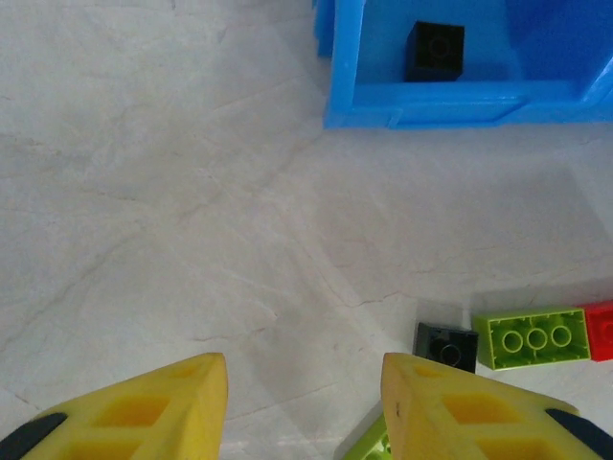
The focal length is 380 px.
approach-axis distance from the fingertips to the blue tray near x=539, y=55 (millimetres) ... 194
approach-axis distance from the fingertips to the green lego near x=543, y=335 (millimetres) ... 113
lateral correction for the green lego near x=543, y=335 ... right
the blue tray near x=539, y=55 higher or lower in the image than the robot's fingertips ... higher
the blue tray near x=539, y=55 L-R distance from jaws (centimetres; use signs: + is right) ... +15.2
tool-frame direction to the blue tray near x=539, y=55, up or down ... up
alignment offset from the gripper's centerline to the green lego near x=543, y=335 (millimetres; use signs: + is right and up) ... (+152, -89)
